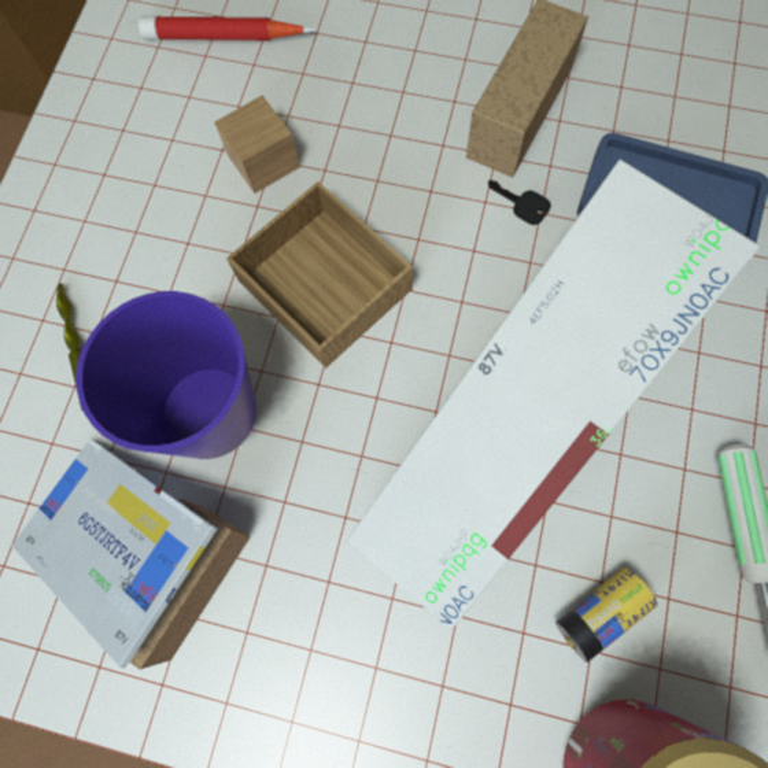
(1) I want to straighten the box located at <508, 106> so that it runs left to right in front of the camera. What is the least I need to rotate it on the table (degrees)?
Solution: 62
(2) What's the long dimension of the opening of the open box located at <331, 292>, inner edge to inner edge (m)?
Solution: 0.082
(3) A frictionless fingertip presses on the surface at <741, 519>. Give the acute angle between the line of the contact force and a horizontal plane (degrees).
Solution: 37
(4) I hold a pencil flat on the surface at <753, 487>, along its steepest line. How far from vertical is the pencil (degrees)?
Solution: 83
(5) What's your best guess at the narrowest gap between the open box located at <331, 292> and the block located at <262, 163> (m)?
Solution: 0.037
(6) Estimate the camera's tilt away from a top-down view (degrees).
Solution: 17
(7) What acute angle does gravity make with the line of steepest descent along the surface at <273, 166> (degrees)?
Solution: 0
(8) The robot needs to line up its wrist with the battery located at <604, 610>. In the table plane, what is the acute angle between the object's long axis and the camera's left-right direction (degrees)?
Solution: 36
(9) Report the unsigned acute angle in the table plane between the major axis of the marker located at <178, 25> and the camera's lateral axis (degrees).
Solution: 3
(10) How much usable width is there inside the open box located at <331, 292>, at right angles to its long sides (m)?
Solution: 0.073
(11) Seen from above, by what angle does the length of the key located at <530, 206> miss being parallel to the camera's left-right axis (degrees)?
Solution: 36
